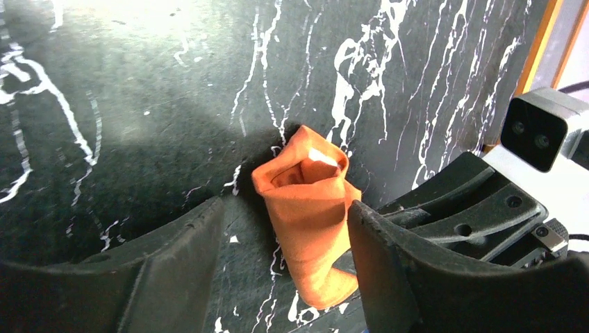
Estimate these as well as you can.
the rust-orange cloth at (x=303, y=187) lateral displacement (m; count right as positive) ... 0.010
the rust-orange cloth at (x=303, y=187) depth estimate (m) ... 0.145
